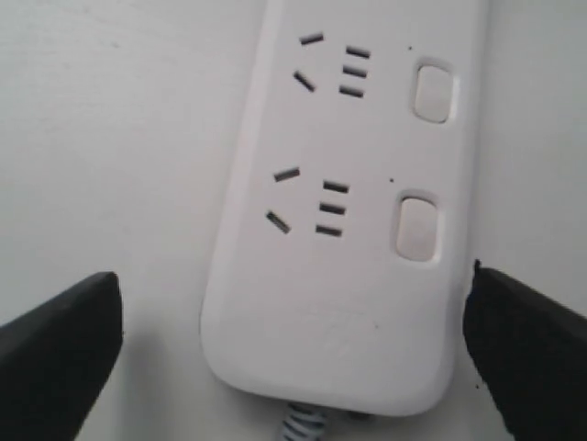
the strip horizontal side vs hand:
right
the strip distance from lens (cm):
13
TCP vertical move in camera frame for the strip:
up
